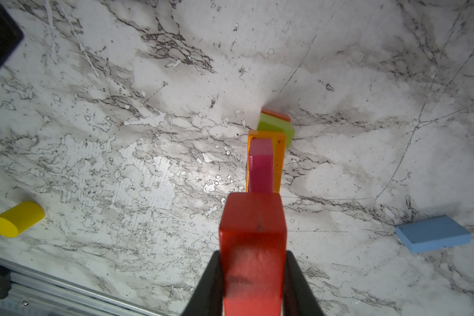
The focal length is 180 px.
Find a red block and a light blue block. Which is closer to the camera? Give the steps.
Red block: pixel (252, 230), depth: about 7.6 cm
Light blue block: pixel (435, 233), depth: about 21.1 cm
Compare the depths: 7.6 < 21.1
Closer to the camera: red block
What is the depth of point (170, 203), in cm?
23.4
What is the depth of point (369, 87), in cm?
17.5
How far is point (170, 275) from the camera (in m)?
0.285
